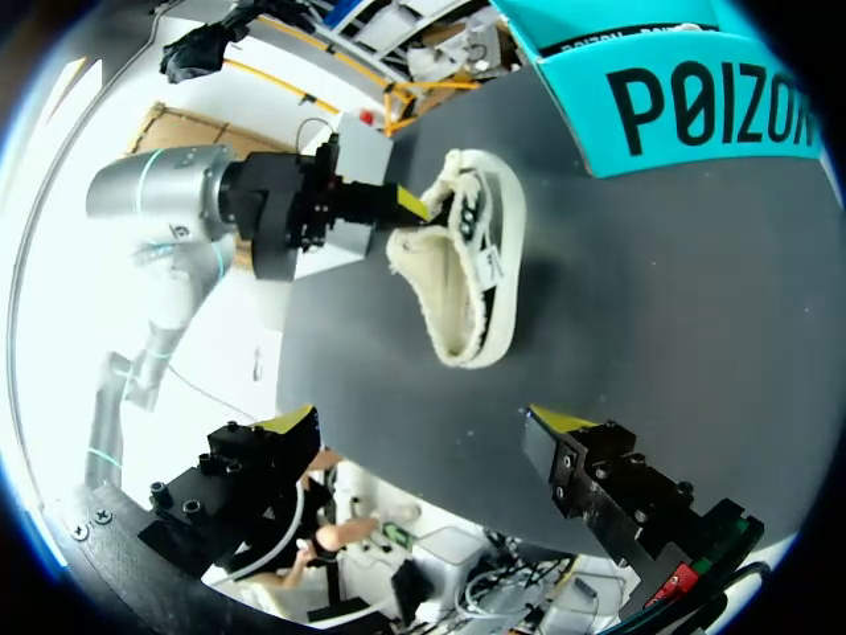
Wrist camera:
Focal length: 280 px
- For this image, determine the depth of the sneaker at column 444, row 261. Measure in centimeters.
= 29.0
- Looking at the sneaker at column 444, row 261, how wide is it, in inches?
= 5.3
